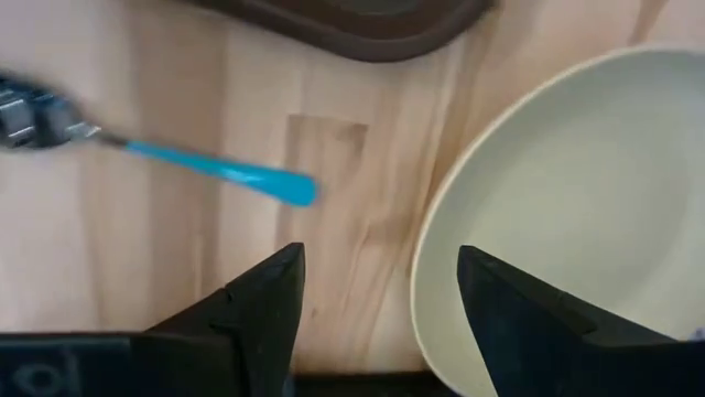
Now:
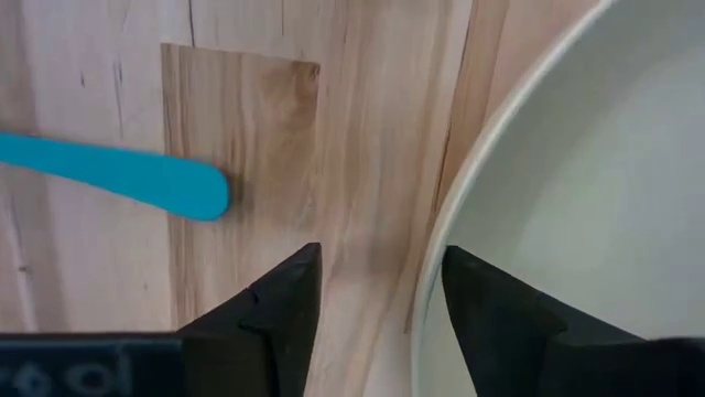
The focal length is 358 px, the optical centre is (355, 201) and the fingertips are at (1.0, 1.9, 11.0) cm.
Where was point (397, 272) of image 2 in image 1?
[402, 242]
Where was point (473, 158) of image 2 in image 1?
[446, 181]
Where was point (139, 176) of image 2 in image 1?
[270, 182]
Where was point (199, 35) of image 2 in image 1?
[308, 110]
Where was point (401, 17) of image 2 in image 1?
[413, 102]
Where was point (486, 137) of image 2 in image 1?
[455, 168]
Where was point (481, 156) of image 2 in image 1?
[451, 180]
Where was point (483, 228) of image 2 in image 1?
[453, 217]
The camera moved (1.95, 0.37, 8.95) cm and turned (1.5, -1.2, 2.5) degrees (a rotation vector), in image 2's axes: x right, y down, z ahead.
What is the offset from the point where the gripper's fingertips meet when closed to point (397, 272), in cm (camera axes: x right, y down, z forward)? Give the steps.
Match in image 1: (402, 242)
Lens distortion: small
With the camera's turn undone = (402, 242) rotated by (-1.5, 1.2, -2.5) degrees = (412, 249)
Shift in y = 249 − 272 = -23 px
Pixels from centre = 249 − 201 = 48 px
Depth = (focal length × move down − pixels from centre × move ahead) / shift = (358 × 0.37 − 48 × 8.95) / (-23) = (132.46 − 429.6) / (-23) = -297.14 / (-23) = 12.9 cm
Right of the camera = (x − centre x) × depth / focal length = (397 − 355) × 12.9 / 358 = 1.5 cm
Down from the camera = (y − centre y) × depth / focal length = (272 − 201) × 12.9 / 358 = 2.6 cm
Offset = (right, down, depth) − fingertips = (1.5, 2.6, 12.9) − (1.0, 1.9, 11.0) = (0.5, 0.7, 1.9) cm
Would closing now pinch that exact spot? no
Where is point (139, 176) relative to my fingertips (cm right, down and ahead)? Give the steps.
Match in image 1: (270, 182)
Lens distortion: small
With the camera's turn undone = (270, 182) rotated by (-1.5, 1.2, -2.5) degrees = (277, 195)
Shift in x = 277 − 139 = 138 px
Pixels from centre = 277 − 355 = -78 px
Depth = (focal length × move right − pixels from centre × move ahead) / shift = (358 × 1.95 − (-78) × 8.95) / 138 = (698.1 − (-698.1)) / 138 = 1396.2 / 138 = 10.1 cm
Right of the camera = (x − centre x) × depth / focal length = (139 − 355) × 10.1 / 358 = -6.1 cm
Down from the camera = (y − centre y) × depth / focal length = (176 − 201) × 10.1 / 358 = -0.7 cm
Offset = (right, down, depth) − fingertips = (-6.1, -0.7, 10.1) − (1.0, 1.9, 11.0) = (-7.1, -2.6, -0.9) cm
Would closing now pinch that exact spot? no
